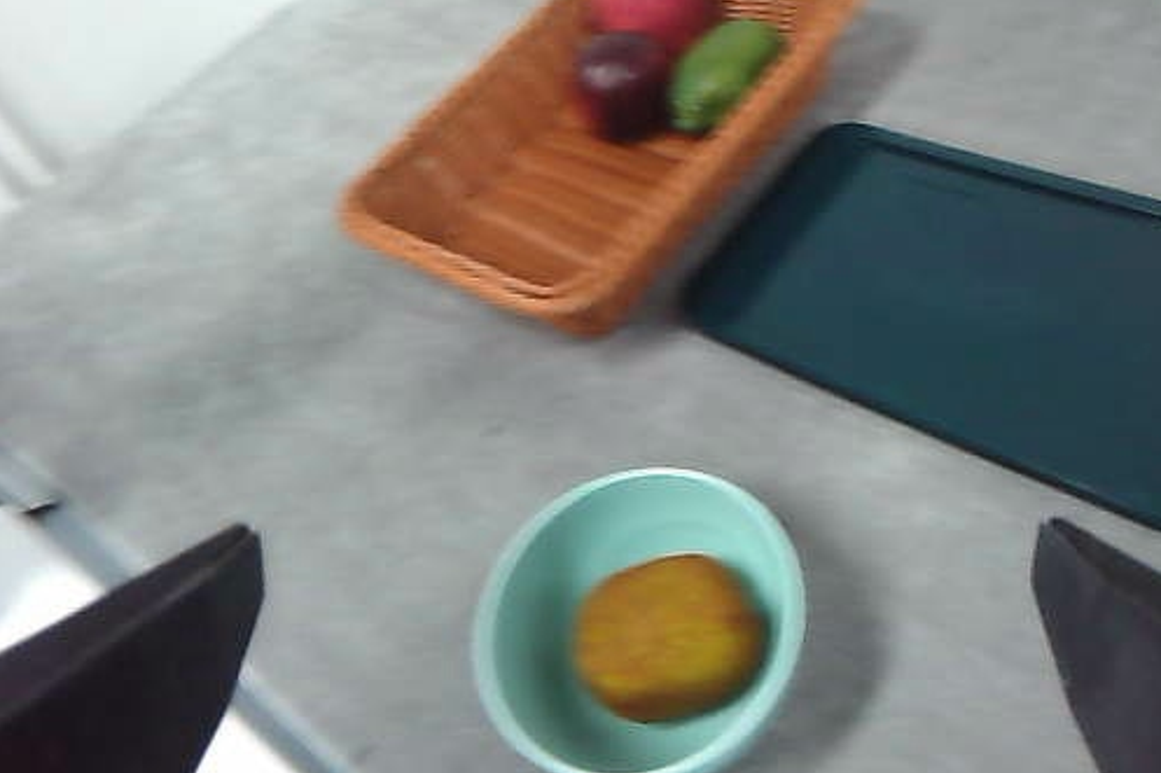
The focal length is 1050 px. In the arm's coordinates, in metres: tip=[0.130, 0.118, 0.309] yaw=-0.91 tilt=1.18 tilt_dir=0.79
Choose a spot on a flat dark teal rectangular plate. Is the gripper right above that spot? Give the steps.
Flat dark teal rectangular plate: pixel (1014, 314)
Going straight down, the gripper lands: below the picture
Error right in the picture ≈ 0.092 m
Error up in the picture ≈ 0.274 m
Picture right, in the arm's axes = (cos(yaw), sin(yaw)) = (cos(-0.91), sin(-0.91)) = (0.614, -0.790)
Picture up, in the arm's axes = (-sin(yaw), cos(yaw)) = (0.790, 0.614)
Move = error right * picture right + error up * picture up = 0.092 * (0.614, -0.790) + 0.274 * (0.790, 0.614) = (0.273, 0.096) m
New position = tip + move = (0.130, 0.118) + (0.273, 0.096) = (0.403, 0.214) m
Distance to move = sqrt(0.273^2 + 0.096^2) = 0.289 m
Lined up (within 0.02 m)? 0.289 >= 0.02, so no
